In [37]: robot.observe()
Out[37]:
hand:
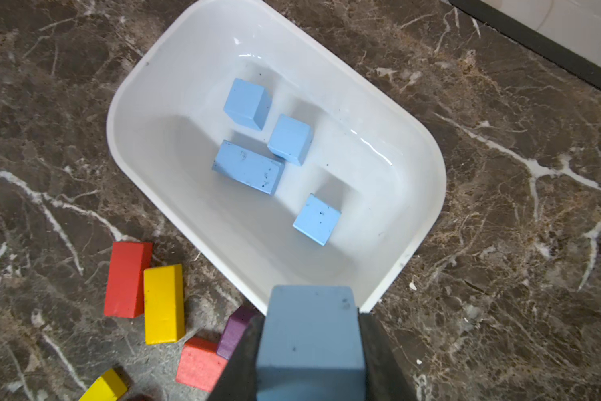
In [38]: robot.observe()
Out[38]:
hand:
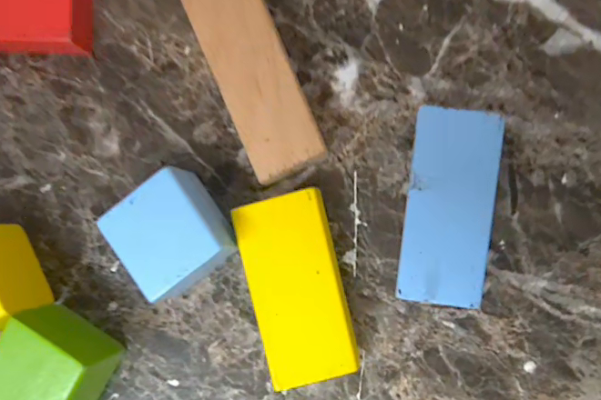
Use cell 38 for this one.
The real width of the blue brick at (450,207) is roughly 2.9cm.
